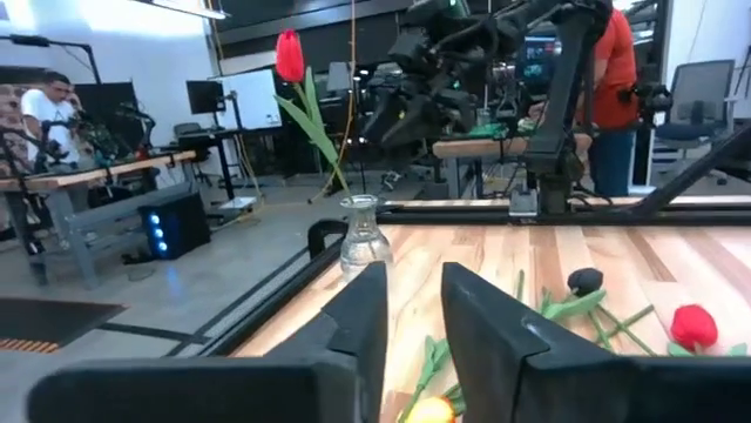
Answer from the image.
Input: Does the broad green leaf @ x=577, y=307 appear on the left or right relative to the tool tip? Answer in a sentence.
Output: For the broad green leaf @ x=577, y=307, it's right.
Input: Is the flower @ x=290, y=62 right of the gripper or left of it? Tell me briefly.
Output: Left, that's it.
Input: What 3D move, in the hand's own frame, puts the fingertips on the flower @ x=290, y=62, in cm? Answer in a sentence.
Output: Go 10 cm left, 7 cm up and 33 cm forward.
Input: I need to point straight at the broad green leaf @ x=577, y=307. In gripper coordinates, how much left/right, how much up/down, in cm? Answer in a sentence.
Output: Shift 20 cm right and 18 cm down.
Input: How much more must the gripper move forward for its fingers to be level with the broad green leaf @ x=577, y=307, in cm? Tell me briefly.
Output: Estimated 26 cm.
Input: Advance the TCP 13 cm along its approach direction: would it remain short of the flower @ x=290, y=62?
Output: yes
